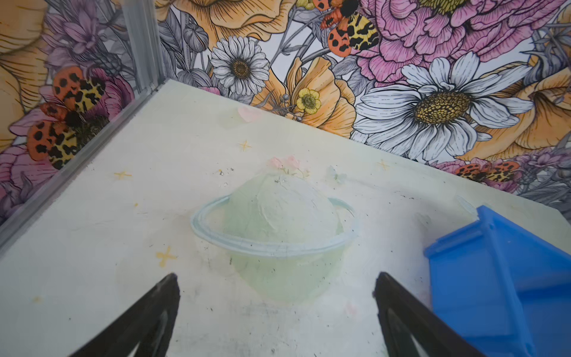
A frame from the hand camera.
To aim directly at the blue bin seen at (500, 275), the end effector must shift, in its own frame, down.
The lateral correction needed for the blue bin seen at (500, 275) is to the right.
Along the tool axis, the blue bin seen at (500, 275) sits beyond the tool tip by 9.0 centimeters.
